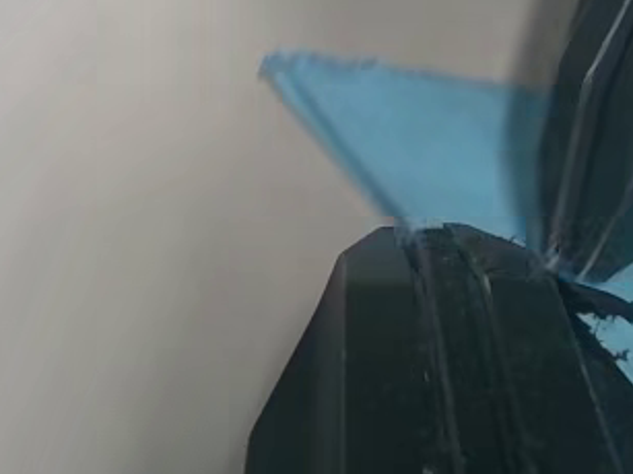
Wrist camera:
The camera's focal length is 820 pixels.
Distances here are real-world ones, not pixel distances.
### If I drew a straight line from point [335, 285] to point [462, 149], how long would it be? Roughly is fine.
6 centimetres

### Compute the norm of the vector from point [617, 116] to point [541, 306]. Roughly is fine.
5 centimetres

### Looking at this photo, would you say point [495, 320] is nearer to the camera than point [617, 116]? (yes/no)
Yes

